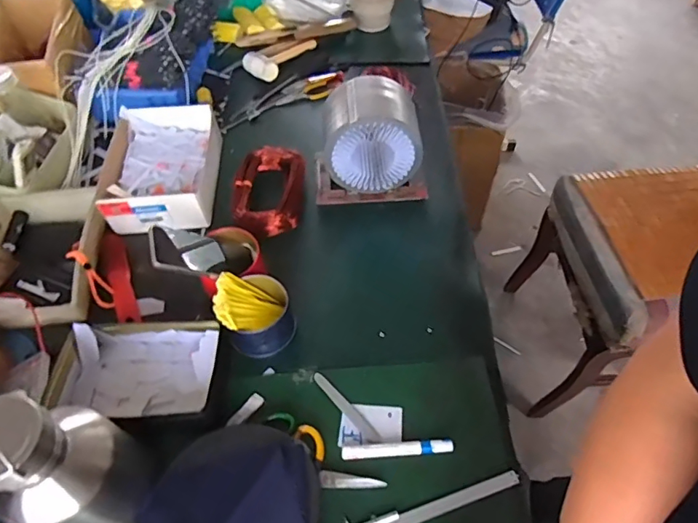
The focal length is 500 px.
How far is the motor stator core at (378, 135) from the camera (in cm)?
81.6
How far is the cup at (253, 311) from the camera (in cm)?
72.5
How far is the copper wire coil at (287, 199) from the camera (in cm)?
91.4
